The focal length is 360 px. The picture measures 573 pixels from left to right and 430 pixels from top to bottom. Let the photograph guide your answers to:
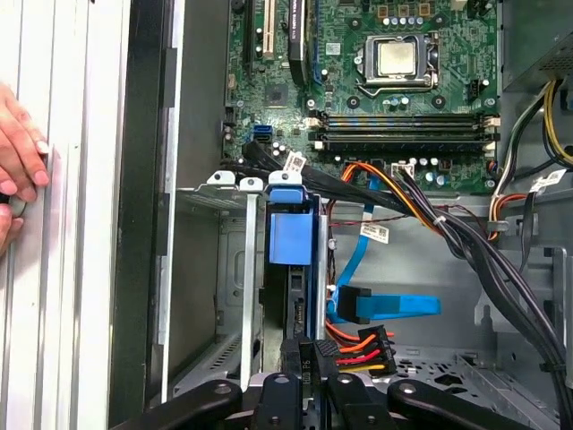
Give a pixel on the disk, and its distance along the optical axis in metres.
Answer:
[290,305], 0.187 metres

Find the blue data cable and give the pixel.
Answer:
(394, 306)

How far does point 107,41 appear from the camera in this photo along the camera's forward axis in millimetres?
381

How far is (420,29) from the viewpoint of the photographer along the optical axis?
0.32 m

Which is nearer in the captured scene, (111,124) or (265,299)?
(265,299)

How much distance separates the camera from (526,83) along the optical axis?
303 mm

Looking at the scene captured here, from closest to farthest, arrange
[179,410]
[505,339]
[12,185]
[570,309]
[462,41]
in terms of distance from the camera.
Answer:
[179,410] → [570,309] → [505,339] → [462,41] → [12,185]

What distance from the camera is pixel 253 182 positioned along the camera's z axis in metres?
0.19

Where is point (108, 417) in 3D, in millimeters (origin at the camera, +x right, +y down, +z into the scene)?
(-86, 97, 172)

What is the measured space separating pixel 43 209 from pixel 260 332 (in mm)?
318

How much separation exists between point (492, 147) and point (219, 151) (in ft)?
0.76

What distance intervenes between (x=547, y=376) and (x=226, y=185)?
0.25m

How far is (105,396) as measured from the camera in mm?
358

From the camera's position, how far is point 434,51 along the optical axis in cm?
31.7

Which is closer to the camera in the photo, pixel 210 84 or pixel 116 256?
pixel 116 256

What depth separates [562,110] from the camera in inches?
12.30

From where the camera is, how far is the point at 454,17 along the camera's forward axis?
318mm

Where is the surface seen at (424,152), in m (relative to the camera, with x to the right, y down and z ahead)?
(0.123, -0.059, 0.310)

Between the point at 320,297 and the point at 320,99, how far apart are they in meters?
0.21
